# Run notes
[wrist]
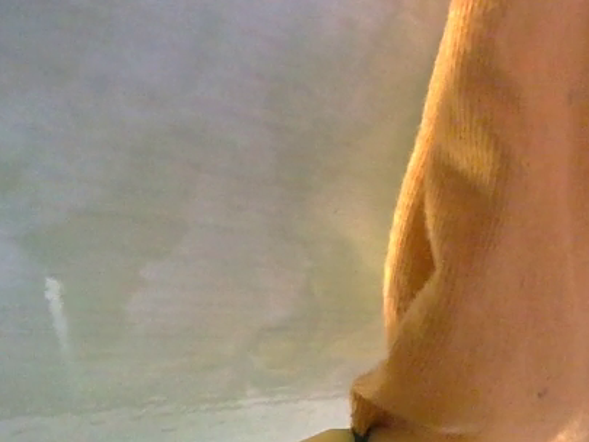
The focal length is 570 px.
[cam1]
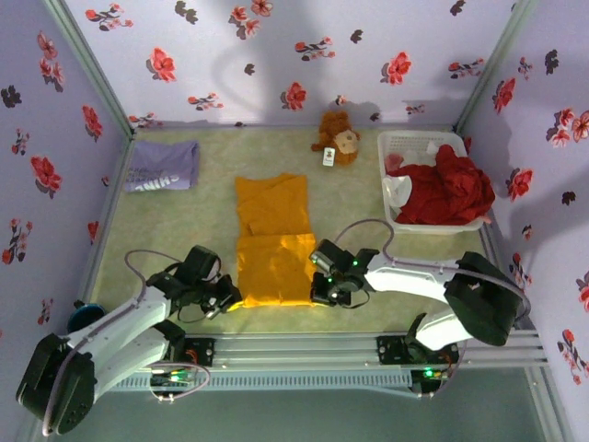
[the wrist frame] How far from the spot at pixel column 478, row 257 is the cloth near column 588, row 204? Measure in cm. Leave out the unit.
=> 3.7
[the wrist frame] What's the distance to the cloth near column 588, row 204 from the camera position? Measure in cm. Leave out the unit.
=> 11.2
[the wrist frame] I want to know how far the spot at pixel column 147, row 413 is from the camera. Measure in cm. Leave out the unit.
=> 9.0
